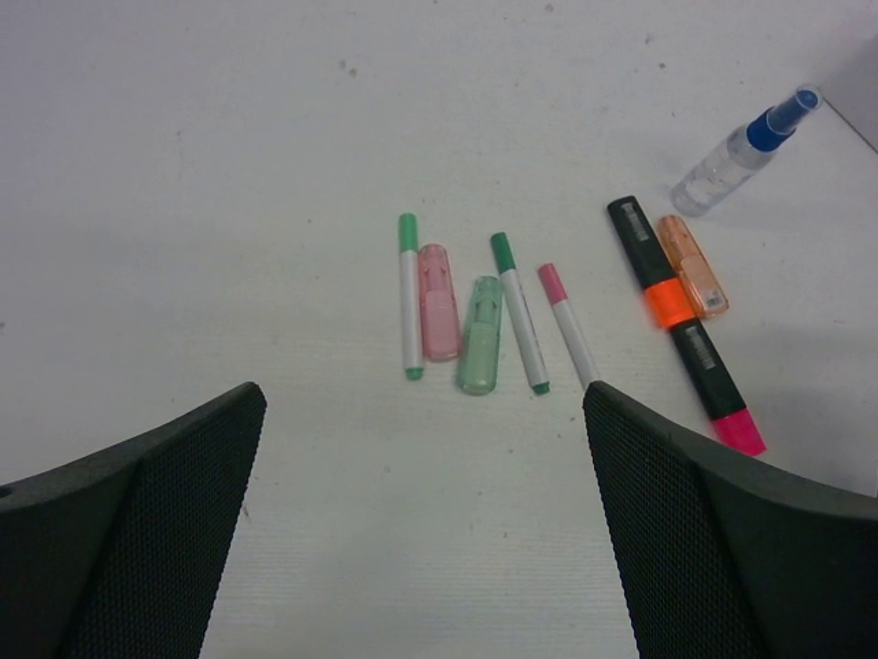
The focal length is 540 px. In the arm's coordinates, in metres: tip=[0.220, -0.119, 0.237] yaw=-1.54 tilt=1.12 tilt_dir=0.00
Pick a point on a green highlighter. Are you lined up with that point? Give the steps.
Green highlighter: at (476, 371)
Going straight down, the gripper lands at: (414, 459)
Error right in the image ~ 0.043 m
Error up in the image ~ 0.059 m
Image right, in the arm's axes = (cos(yaw), sin(yaw)) = (cos(-1.54), sin(-1.54)) = (0.031, -1.000)
Image up, in the arm's axes = (-sin(yaw), cos(yaw)) = (1.000, 0.031)
Move = error right * image right + error up * image up = 0.043 * (0.031, -1.000) + 0.059 * (1.000, 0.031) = (0.060, -0.041) m
New position = tip + move = (0.220, -0.119) + (0.060, -0.041) = (0.280, -0.160) m
Length of the move = sqrt(0.060**2 + (-0.041)**2) = 0.073 m
Lined up (within 0.02 m)? 0.073 >= 0.02, so no
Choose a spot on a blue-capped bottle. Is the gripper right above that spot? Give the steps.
Blue-capped bottle: at (748, 150)
Going straight down, the gripper lands at: (414, 459)
Error right in the image ~ 0.212 m
Error up in the image ~ 0.189 m
Image right, in the arm's axes = (cos(yaw), sin(yaw)) = (cos(-1.54), sin(-1.54)) = (0.031, -1.000)
Image up, in the arm's axes = (-sin(yaw), cos(yaw)) = (1.000, 0.031)
Move = error right * image right + error up * image up = 0.212 * (0.031, -1.000) + 0.189 * (1.000, 0.031) = (0.196, -0.206) m
New position = tip + move = (0.220, -0.119) + (0.196, -0.206) = (0.416, -0.325) m
Length of the move = sqrt(0.196**2 + (-0.206)**2) = 0.284 m
Lined up (within 0.02 m)? 0.284 >= 0.02, so no
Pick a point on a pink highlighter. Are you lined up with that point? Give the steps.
Pink highlighter: at (441, 326)
Going straight down, the gripper lands at: (414, 459)
Error right in the image ~ 0.018 m
Error up in the image ~ 0.090 m
Image right, in the arm's axes = (cos(yaw), sin(yaw)) = (cos(-1.54), sin(-1.54)) = (0.031, -1.000)
Image up, in the arm's axes = (-sin(yaw), cos(yaw)) = (1.000, 0.031)
Move = error right * image right + error up * image up = 0.018 * (0.031, -1.000) + 0.090 * (1.000, 0.031) = (0.091, -0.015) m
New position = tip + move = (0.220, -0.119) + (0.091, -0.015) = (0.311, -0.134) m
Length of the move = sqrt(0.091**2 + (-0.015)**2) = 0.092 m
Lined up (within 0.02 m)? 0.092 >= 0.02, so no
